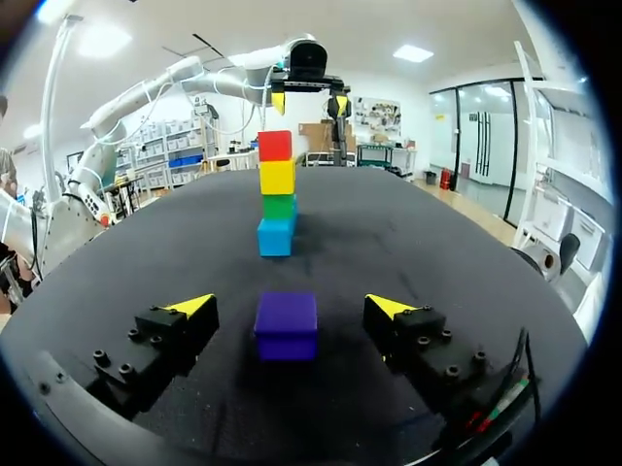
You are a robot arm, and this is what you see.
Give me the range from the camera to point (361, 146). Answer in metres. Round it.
~3.84 metres

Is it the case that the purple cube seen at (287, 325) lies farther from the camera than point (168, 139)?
no

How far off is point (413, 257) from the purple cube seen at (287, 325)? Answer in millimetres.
~162 millimetres

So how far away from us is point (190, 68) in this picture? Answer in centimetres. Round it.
~51 centimetres

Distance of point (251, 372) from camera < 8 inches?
yes

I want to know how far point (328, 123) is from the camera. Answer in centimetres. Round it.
~374 centimetres

